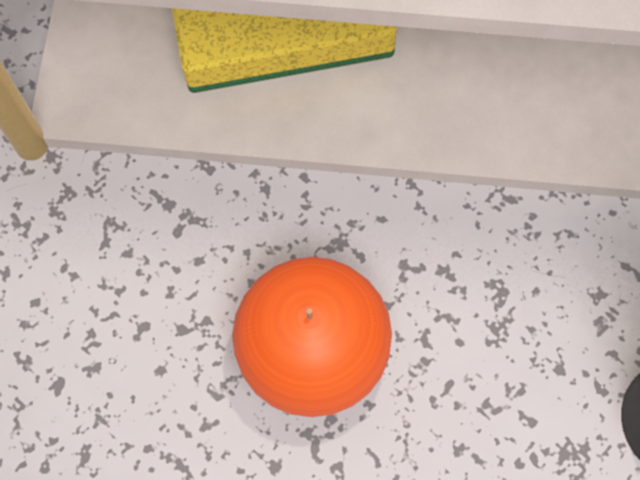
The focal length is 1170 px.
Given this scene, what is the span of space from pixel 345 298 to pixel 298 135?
0.120m

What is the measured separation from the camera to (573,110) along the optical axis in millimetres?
610

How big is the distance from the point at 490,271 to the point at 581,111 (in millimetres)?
98

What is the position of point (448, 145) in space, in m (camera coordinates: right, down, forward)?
(0.066, -0.049, 0.605)

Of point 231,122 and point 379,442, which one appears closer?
point 379,442

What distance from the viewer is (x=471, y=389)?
575mm

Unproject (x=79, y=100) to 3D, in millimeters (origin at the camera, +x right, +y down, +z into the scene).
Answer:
(-127, -74, 618)

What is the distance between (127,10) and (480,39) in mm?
191

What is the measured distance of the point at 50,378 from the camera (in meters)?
0.581

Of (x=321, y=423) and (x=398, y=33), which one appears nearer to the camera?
(x=321, y=423)

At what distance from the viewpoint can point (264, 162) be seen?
24.07 inches

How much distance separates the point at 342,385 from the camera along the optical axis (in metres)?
0.521

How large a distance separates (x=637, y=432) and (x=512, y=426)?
59 millimetres

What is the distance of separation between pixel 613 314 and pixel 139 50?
0.928 feet

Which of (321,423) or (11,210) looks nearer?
(321,423)

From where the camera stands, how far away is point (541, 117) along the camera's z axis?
1.998 ft

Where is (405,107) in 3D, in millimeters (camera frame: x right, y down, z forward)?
(45, -69, 613)

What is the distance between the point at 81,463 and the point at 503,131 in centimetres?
27.0

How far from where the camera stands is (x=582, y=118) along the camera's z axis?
1.996 feet

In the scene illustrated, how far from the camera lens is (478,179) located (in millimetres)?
603

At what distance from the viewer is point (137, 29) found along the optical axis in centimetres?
63.1
